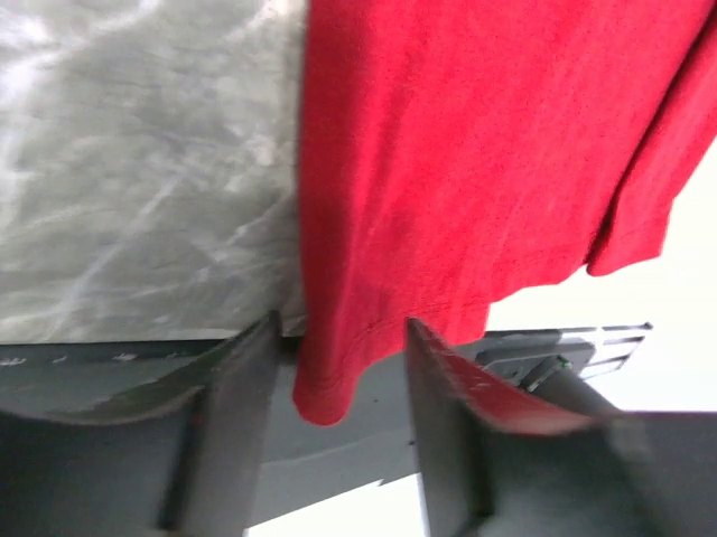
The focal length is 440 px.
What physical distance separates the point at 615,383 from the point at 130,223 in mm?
615

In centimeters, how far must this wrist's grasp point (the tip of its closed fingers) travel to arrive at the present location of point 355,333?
1.5

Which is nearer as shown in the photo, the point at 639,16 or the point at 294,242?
the point at 294,242

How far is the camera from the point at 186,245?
117 millimetres

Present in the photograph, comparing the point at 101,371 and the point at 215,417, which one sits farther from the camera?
the point at 101,371

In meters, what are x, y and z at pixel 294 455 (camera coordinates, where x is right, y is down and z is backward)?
(-0.029, 0.086, -0.204)

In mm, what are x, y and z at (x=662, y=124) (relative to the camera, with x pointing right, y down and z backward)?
(154, -74, -218)

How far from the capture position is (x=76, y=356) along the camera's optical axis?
0.116m

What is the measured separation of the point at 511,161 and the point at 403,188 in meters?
0.052

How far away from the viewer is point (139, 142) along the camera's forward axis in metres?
0.096

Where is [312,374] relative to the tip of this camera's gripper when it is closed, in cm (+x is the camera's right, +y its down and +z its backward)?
(-1.0, 1.8, -0.3)

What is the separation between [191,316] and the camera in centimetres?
13.0

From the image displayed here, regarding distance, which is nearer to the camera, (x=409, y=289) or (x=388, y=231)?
(x=388, y=231)

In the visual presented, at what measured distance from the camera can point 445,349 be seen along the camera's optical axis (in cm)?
11.1

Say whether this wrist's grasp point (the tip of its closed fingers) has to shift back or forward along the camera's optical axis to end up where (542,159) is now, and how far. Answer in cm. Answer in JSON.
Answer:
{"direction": "forward", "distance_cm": 3.3}

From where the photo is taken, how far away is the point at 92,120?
8.8 cm

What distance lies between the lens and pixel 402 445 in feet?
0.894

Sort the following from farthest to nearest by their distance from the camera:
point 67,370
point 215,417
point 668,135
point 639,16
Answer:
1. point 668,135
2. point 639,16
3. point 67,370
4. point 215,417

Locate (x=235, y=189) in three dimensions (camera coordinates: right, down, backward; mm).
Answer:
(-32, -22, -115)

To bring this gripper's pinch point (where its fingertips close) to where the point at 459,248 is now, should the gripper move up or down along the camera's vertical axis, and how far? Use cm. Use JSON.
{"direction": "up", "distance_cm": 2.7}

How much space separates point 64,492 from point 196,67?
0.082 meters

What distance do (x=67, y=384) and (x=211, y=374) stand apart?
5.6 cm

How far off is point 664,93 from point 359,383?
0.204 metres

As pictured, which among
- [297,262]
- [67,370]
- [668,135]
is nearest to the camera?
[67,370]

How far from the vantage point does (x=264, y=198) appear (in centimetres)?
12.2

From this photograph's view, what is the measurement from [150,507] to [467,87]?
0.132 metres

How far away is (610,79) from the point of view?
18.0cm
